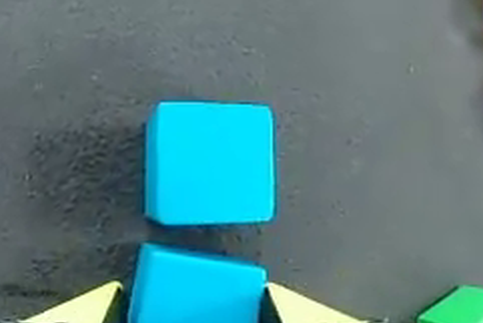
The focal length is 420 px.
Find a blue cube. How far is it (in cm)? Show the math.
Position in the image: (209, 151)
Edge pixels: (211, 103), (211, 223)
Apparent size = 223 - 103 = 120 px
Physical size ≈ 3.0 cm
Depth = focal length × physical size / apparent size = 420 × 3.0 / 120 = 10.5 cm
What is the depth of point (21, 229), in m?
0.119
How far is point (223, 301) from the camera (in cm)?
9.6
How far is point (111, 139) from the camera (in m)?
0.130
